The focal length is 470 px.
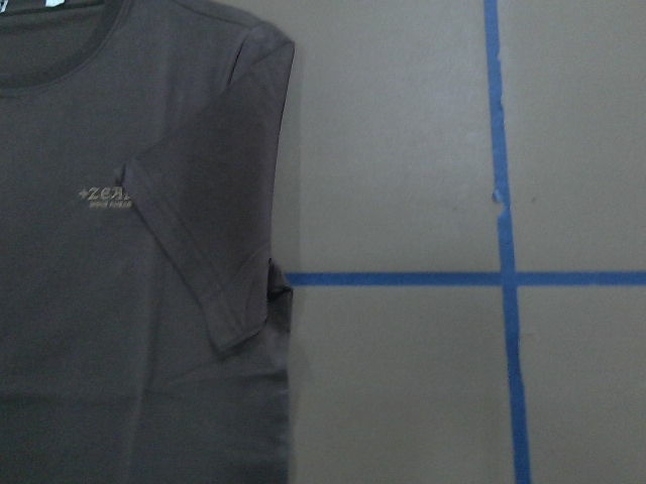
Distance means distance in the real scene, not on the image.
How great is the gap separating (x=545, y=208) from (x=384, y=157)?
120mm

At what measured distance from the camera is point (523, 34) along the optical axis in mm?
360

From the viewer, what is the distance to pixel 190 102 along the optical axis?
1.260 feet

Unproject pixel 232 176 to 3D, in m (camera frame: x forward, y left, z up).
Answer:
(0.364, 0.071, 0.050)

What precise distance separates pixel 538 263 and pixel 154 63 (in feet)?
1.129

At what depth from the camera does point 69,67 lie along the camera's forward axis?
0.406 metres

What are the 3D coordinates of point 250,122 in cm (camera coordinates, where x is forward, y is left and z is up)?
(37.1, 5.8, 9.4)

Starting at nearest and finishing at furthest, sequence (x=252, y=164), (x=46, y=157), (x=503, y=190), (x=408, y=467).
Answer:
(x=408, y=467), (x=503, y=190), (x=252, y=164), (x=46, y=157)

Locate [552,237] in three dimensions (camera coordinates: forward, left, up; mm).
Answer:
(325, -159, 2)

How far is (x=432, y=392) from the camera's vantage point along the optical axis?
31.4cm

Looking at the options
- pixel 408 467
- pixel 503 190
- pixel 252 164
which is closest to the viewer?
pixel 408 467

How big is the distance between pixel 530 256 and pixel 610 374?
90 mm

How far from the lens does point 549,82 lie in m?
0.349

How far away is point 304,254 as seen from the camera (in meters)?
0.345

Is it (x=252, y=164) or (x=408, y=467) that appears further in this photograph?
(x=252, y=164)

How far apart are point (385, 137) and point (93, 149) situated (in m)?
0.239

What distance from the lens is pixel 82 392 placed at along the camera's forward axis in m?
0.342

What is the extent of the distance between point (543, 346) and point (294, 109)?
0.824ft

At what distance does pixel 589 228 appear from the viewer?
32.3 centimetres

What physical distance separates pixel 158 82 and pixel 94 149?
78 millimetres

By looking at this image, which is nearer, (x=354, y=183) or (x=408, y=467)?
(x=408, y=467)

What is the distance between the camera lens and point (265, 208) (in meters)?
0.355

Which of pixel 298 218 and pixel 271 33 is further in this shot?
pixel 271 33
